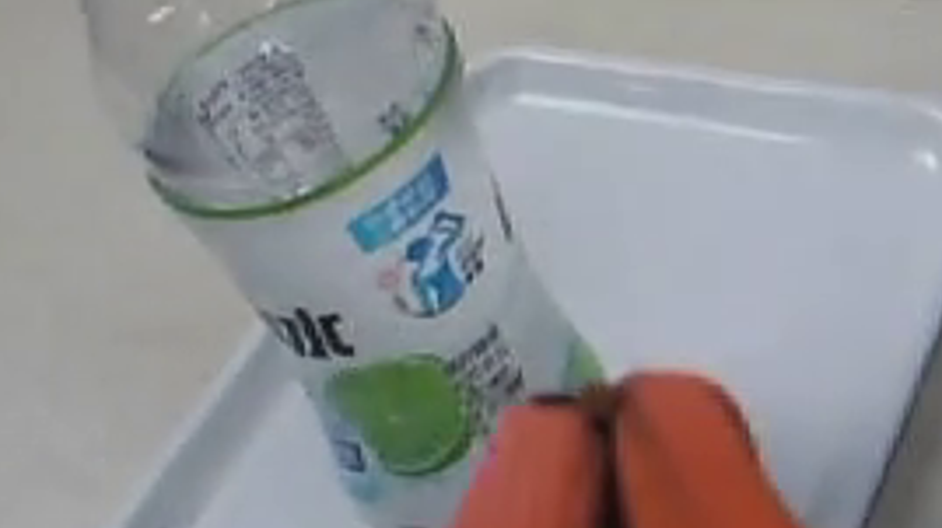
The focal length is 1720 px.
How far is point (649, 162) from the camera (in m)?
0.539
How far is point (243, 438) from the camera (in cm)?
49.8
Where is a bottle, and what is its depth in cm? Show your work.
Pixel: (278, 57)
Edge pixels: (159, 191), (447, 25)
Apparent size = sqrt((447 - 159)^2 + (191 - 25)^2) = 332 px
True size ≈ 6.8 cm
Distance from the camera = focal length * true size / apparent size = 1720 * 6.8 / 332 = 35.2 cm
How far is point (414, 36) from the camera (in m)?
0.357
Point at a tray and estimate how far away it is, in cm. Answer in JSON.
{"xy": [761, 232], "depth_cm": 50.4}
